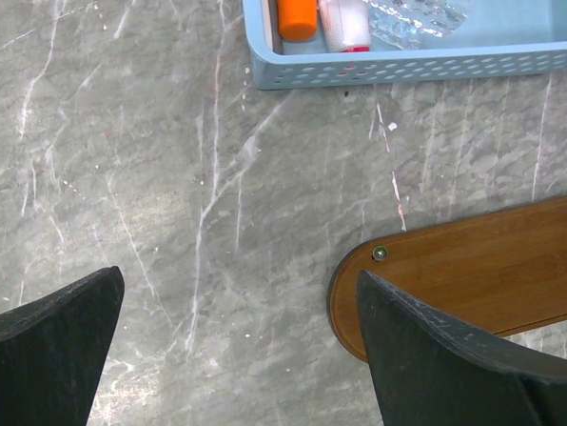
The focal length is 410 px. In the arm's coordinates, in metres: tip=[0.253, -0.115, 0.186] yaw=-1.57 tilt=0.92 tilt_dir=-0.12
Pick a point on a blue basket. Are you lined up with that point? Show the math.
Blue basket: pixel (544, 50)
Spot straight below the gripper: (210, 259)
Error right in the picture: about 0.211 m
Error up in the picture: about 0.142 m
Picture right, in the arm's axes = (cos(yaw), sin(yaw)) = (cos(-1.57), sin(-1.57)) = (0.001, -1.000)
Picture up, in the arm's axes = (-sin(yaw), cos(yaw)) = (1.000, 0.001)
Move = error right * picture right + error up * picture up = 0.211 * (0.001, -1.000) + 0.142 * (1.000, 0.001) = (0.142, -0.211) m
Goal = tip + move = (0.253, -0.115) + (0.142, -0.211) = (0.395, -0.326) m
Length of the move = sqrt(0.142^2 + (-0.211)^2) = 0.254 m
Lined up (within 0.02 m)? 0.254 >= 0.02, so no
